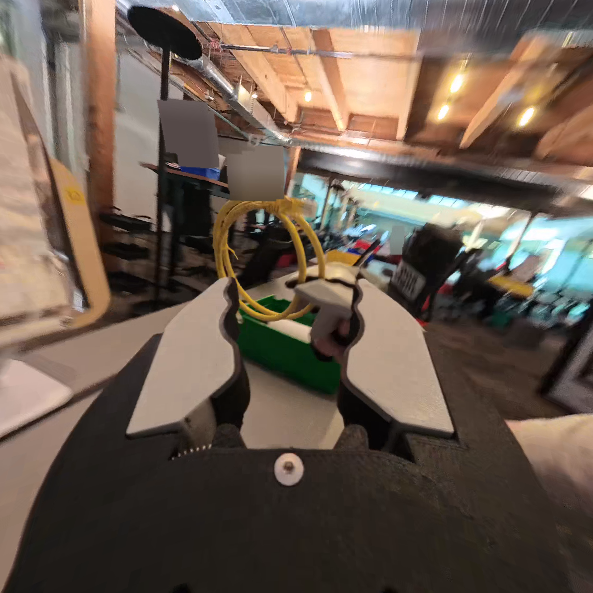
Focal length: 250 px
From where the picture was taken, the green bin located at (282, 356) is about 55 centimetres away.
Between the spot at (71, 406) and the spot at (171, 5), the one more in the foreground is the spot at (71, 406).
Looking through the camera, the spot at (520, 70) is about 287 centimetres away.
As far as I can tell, the pale counter located at (288, 414) is 45 centimetres from the camera.
The distance between the lens and the spot at (129, 223) is 211 centimetres.
The actual distance between the pale counter located at (288, 414) and the green bin located at (282, 356) is close to 13 centimetres.
